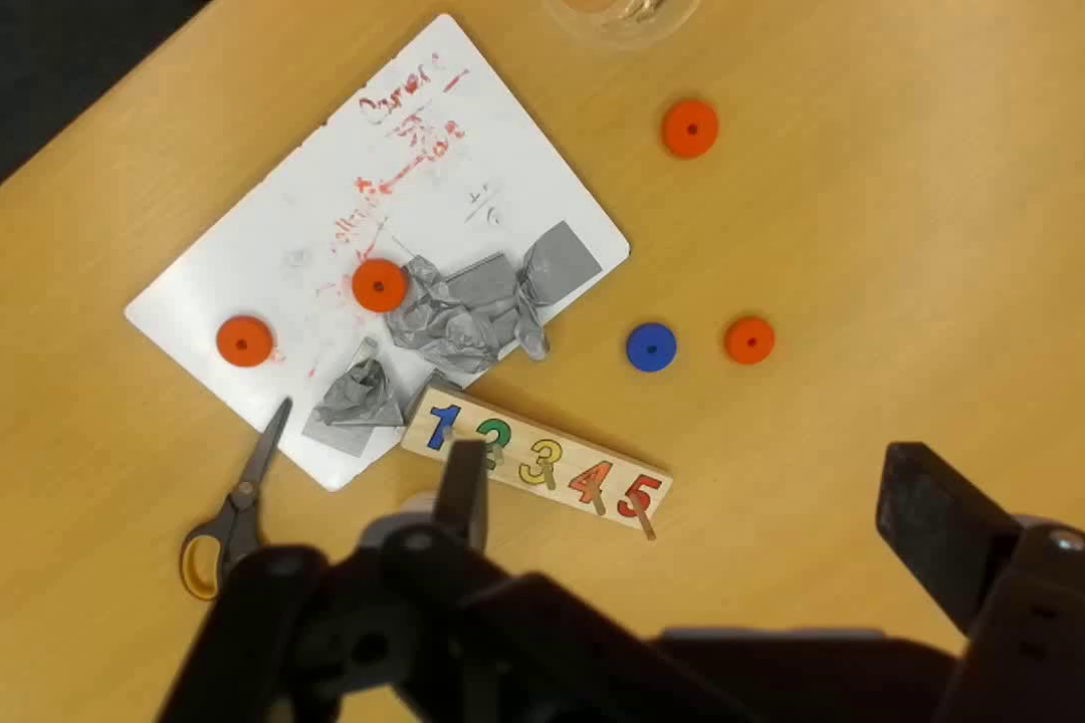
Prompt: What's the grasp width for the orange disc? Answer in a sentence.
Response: I'd put it at 3.8 centimetres.

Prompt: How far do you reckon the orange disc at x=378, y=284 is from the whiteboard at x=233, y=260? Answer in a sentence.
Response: My estimate is 9.9 centimetres.

